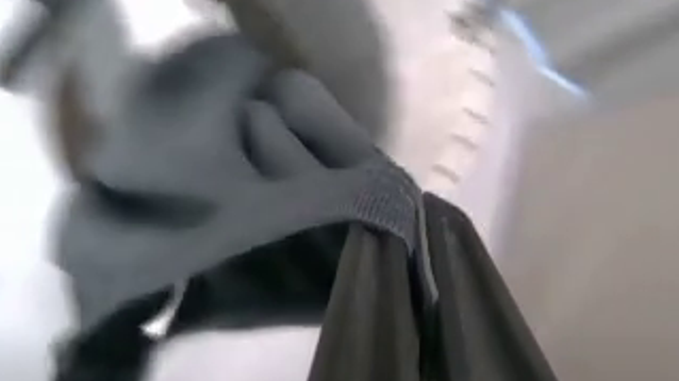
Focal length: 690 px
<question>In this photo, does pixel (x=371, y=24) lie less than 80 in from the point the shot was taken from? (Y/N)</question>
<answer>Y</answer>
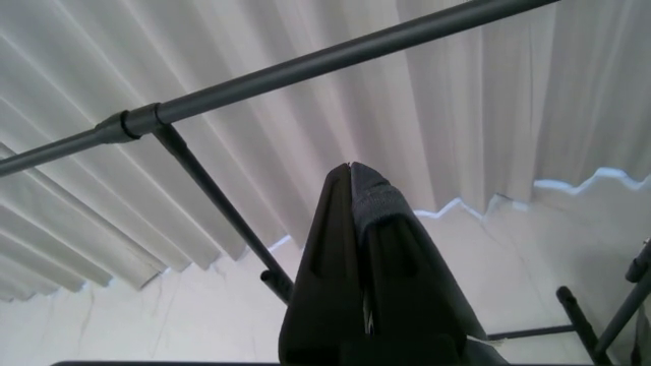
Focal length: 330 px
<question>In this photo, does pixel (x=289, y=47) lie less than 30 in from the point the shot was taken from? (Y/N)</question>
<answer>N</answer>
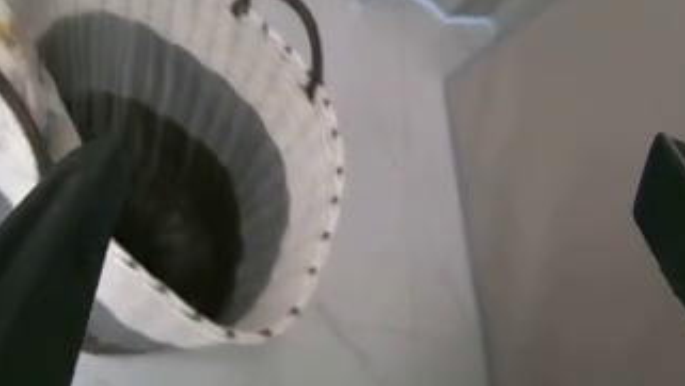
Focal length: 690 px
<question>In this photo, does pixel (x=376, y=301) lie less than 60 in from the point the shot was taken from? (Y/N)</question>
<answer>Y</answer>
